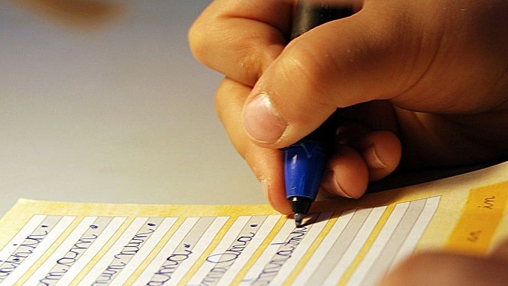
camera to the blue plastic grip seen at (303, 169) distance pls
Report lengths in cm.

roughly 27.3 centimeters

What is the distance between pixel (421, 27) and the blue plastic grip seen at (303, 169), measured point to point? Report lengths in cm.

roughly 5.0 centimeters

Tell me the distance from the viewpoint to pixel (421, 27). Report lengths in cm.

roughly 27.8 centimeters

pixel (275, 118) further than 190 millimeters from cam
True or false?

true

